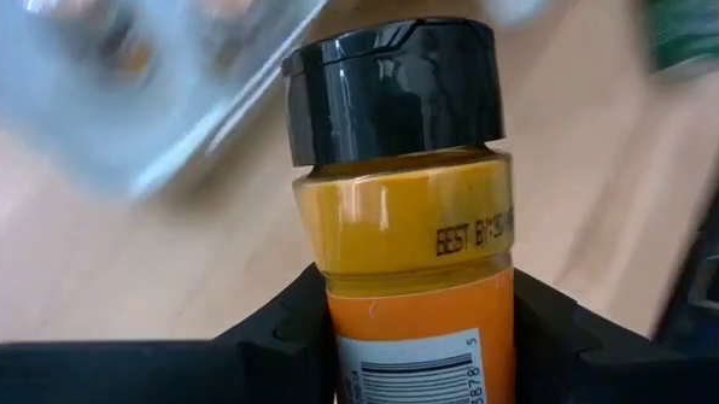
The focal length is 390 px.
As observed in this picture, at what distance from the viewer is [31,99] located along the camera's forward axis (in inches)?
7.65

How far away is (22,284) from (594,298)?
1.134 ft

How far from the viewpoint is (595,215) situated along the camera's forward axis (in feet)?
0.939

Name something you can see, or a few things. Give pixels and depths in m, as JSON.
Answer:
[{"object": "orange bottle", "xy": [403, 222], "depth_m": 0.064}]

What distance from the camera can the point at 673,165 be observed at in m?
0.314

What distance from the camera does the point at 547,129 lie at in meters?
0.283

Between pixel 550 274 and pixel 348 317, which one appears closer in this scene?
pixel 348 317

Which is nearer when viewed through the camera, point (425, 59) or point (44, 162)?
point (425, 59)

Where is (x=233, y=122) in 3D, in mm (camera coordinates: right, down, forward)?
(-71, -45, 221)

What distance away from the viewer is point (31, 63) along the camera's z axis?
197 millimetres

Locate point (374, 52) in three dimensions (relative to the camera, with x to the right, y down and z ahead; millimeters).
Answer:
(2, -24, 63)

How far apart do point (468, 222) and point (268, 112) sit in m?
0.189

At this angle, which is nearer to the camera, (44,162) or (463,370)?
(463,370)

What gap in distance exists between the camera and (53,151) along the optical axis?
199 millimetres

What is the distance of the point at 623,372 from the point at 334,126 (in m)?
0.054

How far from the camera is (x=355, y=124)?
2.60 inches

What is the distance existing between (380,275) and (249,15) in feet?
0.498

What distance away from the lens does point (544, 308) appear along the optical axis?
7.1 centimetres
